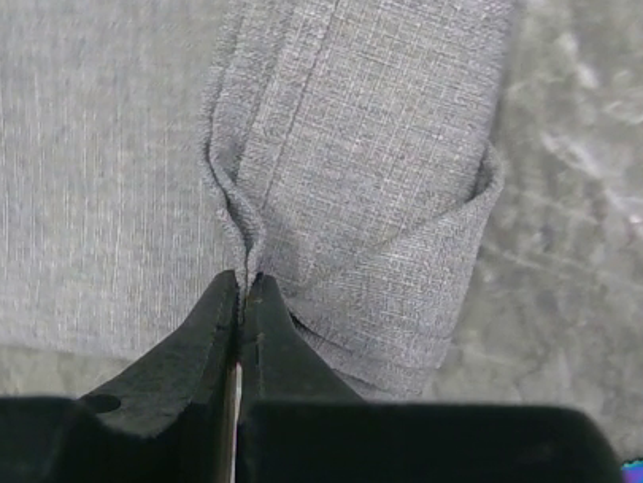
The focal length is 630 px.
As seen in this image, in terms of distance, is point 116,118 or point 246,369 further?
point 116,118

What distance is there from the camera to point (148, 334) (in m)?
0.198

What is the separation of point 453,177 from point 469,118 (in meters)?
0.016

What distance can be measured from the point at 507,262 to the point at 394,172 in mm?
52

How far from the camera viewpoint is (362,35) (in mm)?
168

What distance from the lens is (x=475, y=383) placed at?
0.209 metres

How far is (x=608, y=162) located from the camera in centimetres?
19.0

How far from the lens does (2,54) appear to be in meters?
0.180

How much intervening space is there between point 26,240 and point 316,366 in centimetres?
14.1

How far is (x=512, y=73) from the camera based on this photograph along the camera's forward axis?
18.4 cm

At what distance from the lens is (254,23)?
0.168 m

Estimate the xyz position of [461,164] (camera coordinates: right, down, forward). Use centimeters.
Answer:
(3.8, -2.1, 17.3)

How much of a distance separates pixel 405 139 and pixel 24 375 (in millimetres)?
152

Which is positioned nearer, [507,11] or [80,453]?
[80,453]

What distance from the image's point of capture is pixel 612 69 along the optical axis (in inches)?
7.23

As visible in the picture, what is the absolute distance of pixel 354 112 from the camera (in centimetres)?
17.0

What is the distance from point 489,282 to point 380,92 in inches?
2.78

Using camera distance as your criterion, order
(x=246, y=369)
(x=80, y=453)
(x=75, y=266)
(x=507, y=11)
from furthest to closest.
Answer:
(x=75, y=266) → (x=507, y=11) → (x=246, y=369) → (x=80, y=453)

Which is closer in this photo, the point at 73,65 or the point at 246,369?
the point at 246,369

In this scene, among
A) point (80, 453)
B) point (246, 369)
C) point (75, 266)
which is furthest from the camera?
point (75, 266)

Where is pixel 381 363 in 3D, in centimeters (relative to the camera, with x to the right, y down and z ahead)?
(1.6, 3.4, 17.8)

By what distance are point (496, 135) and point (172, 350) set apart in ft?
0.422

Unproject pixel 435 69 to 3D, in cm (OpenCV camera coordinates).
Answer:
(3.1, -4.7, 17.0)
